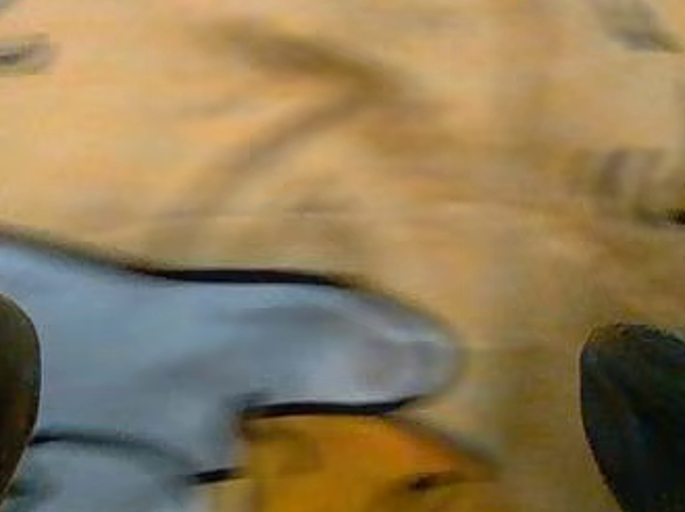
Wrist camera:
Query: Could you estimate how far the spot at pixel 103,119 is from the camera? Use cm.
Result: 30.4 cm
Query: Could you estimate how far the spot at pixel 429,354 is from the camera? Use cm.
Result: 32.4 cm
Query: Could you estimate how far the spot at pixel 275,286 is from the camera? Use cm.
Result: 31.8 cm
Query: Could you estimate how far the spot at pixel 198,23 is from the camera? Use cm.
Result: 32.3 cm
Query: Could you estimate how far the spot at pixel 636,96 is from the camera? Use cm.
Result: 35.7 cm
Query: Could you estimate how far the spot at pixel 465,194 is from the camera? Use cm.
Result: 33.4 cm
